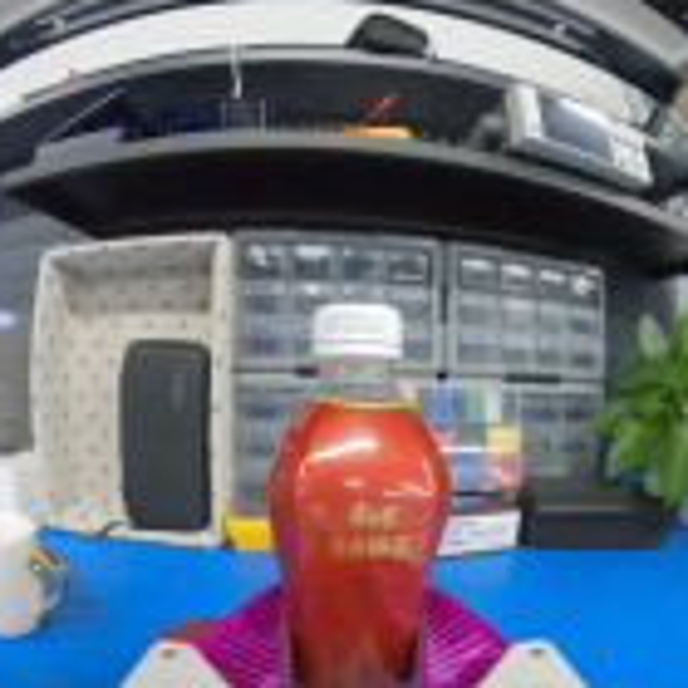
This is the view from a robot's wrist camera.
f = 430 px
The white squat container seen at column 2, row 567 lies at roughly 19.1 cm from the camera.
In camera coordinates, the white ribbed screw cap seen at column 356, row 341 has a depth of 10.9 cm.
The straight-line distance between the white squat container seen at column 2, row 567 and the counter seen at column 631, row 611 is 51.1 cm.
